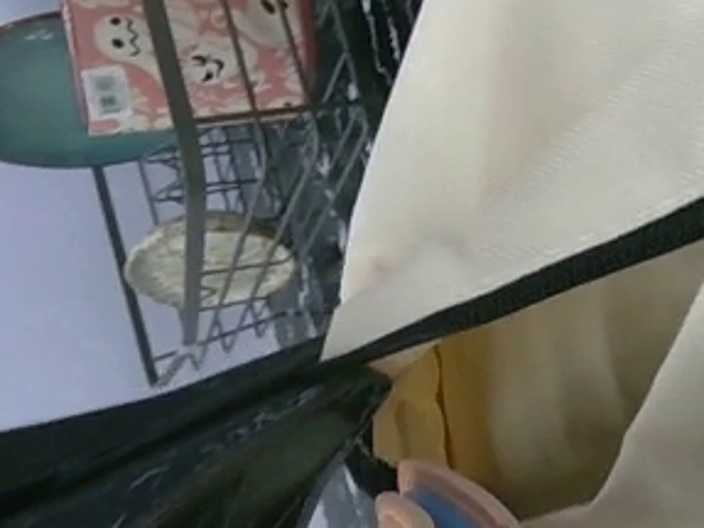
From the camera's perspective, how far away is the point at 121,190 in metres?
0.846

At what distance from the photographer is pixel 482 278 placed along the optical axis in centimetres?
17.0

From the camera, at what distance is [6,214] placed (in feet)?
2.709

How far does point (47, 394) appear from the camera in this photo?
0.811 metres

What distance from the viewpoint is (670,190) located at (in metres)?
0.157

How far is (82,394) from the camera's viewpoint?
819 millimetres
